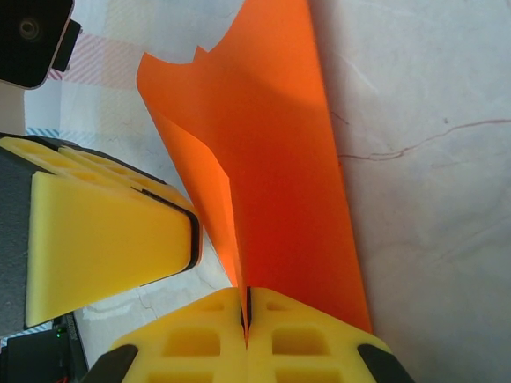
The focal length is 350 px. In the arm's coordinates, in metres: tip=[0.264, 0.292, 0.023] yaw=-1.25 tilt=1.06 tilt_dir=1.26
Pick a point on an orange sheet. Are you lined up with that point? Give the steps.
Orange sheet: pixel (240, 117)
Spot straight below the gripper: (285, 298)
Error right in the image ≈ -0.009 m
Error up in the image ≈ 0.055 m
Image right, in the arm's axes = (cos(yaw), sin(yaw)) = (cos(-1.25), sin(-1.25)) = (0.315, -0.949)
Image up, in the arm's axes = (-sin(yaw), cos(yaw)) = (0.949, 0.315)
Move = error right × image right + error up × image up = -0.009 × (0.315, -0.949) + 0.055 × (0.949, 0.315) = (0.049, 0.026) m
New position = tip + move = (0.264, 0.292) + (0.049, 0.026) = (0.313, 0.318) m
Distance to move = √(0.049² + 0.026²) = 0.055 m
Lined up (within 0.02 m)? 0.055 ≥ 0.02, so no
